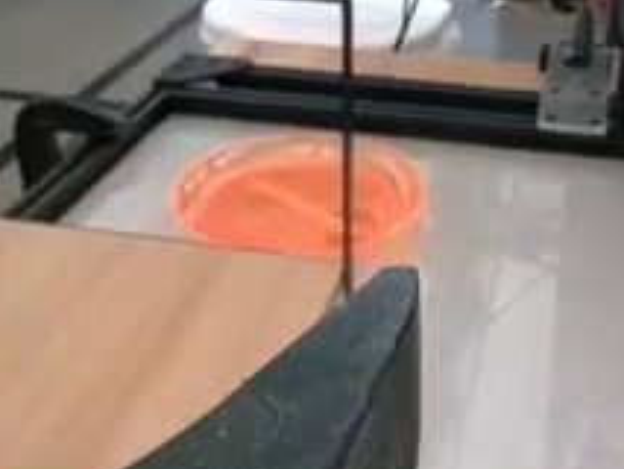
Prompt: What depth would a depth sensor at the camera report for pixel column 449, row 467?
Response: 41.8cm

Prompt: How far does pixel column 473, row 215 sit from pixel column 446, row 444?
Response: 20.5cm

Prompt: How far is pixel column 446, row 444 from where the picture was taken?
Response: 43.0cm

